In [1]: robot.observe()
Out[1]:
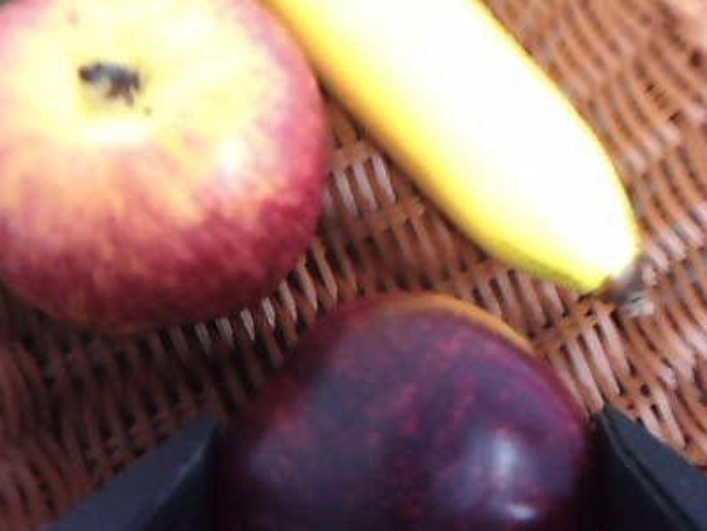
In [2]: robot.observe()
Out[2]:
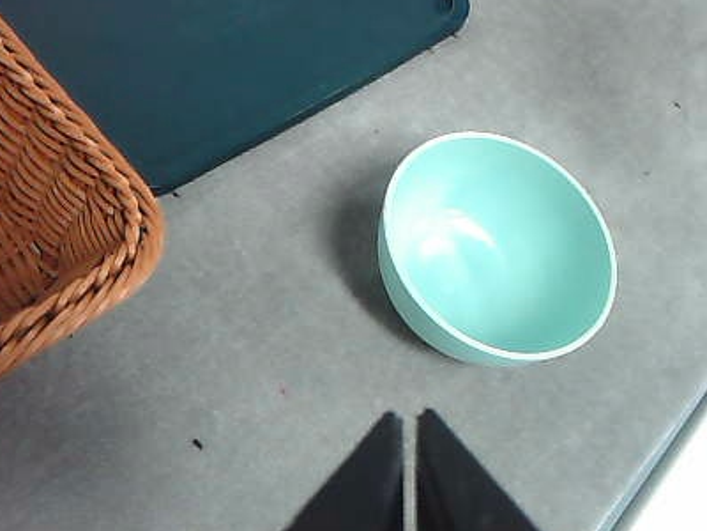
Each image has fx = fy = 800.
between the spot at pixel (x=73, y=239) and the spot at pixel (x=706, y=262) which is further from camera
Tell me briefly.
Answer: The spot at pixel (x=706, y=262), it's more distant.
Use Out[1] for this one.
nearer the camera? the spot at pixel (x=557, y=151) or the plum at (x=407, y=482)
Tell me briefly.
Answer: The plum at (x=407, y=482) is nearer the lens.
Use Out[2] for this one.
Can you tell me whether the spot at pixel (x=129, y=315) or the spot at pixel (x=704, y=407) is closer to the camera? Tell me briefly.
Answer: The spot at pixel (x=129, y=315) is closer to the camera.
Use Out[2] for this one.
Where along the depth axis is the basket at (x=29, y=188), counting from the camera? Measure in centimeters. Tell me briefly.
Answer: Maybe 34.7 centimeters.
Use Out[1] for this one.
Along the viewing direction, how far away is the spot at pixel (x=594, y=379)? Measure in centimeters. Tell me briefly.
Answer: About 19.1 centimeters from the camera.
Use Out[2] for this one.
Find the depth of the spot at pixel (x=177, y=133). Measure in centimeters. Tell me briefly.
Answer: The spot at pixel (x=177, y=133) sits about 41.0 centimeters away.
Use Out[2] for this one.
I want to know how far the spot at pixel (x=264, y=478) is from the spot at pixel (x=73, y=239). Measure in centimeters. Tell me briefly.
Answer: roughly 12.8 centimeters
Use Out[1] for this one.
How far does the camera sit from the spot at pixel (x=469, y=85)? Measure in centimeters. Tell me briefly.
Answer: Depth: 16.8 centimeters.
